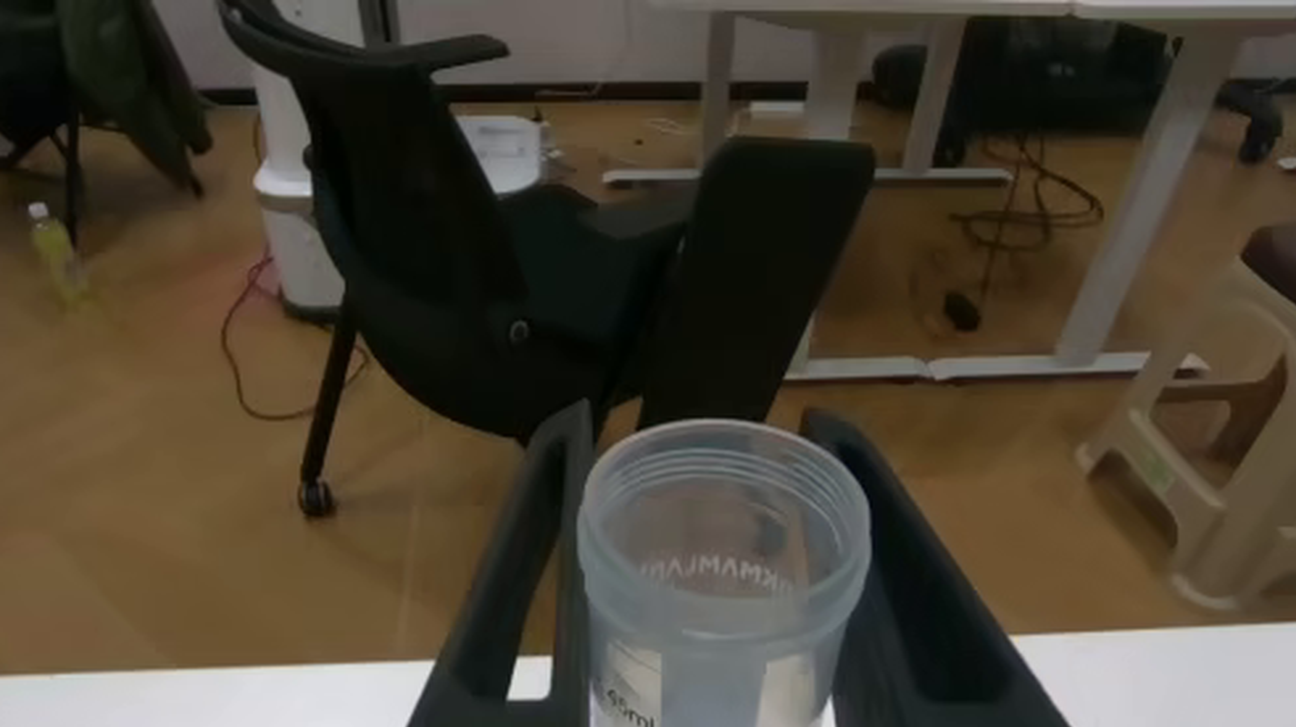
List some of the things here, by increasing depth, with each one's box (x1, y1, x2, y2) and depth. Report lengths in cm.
- black office chair: [219, 0, 875, 516]; 78.7 cm
- plastic bottle: [29, 203, 90, 308]; 173.9 cm
- black cable: [946, 126, 1104, 329]; 220.5 cm
- black chair: [872, 16, 1283, 169]; 262.4 cm

